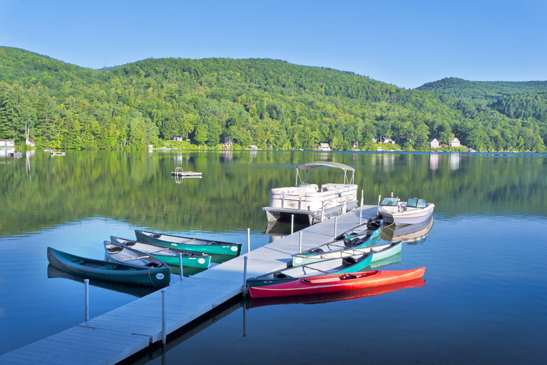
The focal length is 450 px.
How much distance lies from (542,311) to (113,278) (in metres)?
13.7

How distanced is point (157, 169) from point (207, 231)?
45170 mm

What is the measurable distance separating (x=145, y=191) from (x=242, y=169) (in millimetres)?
29470

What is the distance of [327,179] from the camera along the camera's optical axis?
5862 cm

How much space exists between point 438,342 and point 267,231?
14.9 metres

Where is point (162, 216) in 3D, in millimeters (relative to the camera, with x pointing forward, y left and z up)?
(30109, 7390, -2227)

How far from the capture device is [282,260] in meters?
17.3

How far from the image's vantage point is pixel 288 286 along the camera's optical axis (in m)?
14.1

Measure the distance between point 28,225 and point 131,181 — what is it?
80.7 feet

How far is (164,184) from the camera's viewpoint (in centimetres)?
4856

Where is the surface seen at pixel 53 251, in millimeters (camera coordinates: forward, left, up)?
(17203, 8337, -2598)

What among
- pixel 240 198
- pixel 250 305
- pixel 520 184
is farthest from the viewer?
pixel 520 184

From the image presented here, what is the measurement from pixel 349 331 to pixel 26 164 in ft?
242

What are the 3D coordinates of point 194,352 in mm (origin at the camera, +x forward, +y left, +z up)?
(10875, 1899, -4072)

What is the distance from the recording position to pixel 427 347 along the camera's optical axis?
11.3m

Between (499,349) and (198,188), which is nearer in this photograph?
(499,349)

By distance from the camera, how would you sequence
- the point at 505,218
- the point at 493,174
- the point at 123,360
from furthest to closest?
1. the point at 493,174
2. the point at 505,218
3. the point at 123,360

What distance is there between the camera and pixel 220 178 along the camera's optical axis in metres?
55.7

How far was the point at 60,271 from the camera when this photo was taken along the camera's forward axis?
17172 millimetres

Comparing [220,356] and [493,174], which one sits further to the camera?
[493,174]

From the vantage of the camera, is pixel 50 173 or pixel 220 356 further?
pixel 50 173

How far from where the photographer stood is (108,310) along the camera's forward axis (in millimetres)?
13461

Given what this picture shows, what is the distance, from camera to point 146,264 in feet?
52.4
